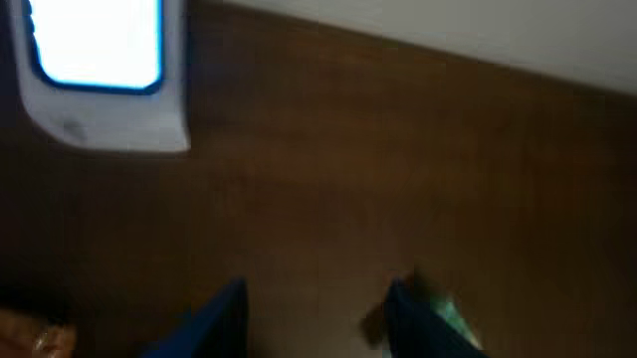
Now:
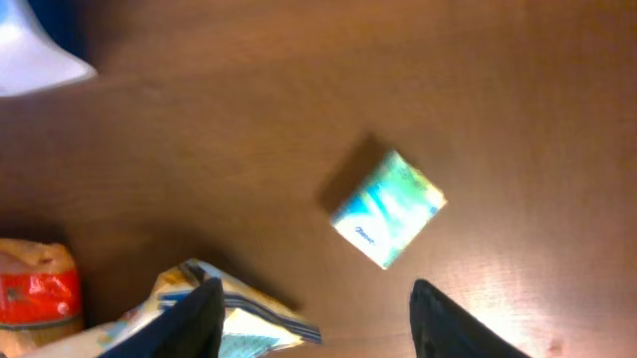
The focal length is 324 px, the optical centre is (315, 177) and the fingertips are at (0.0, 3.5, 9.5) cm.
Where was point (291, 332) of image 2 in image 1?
out of view
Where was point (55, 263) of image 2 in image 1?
[58, 351]
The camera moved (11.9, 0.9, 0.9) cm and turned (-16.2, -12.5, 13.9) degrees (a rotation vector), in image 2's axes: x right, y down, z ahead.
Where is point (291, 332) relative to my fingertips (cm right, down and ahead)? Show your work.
In image 1: out of view, so can't triangulate
Estimated depth: about 25.2 cm
Right of the camera = (x - centre x) * depth / focal length = (291 - 315) * 25.2 / 324 = -1.9 cm
Down from the camera = (y - centre y) * depth / focal length = (332 - 177) * 25.2 / 324 = 12.1 cm
Offset = (right, down, depth) - fingertips = (-1.9, 12.1, 25.2) - (0.0, 3.5, 9.5) = (-1.9, 8.6, 15.7) cm
Between the fingers? no
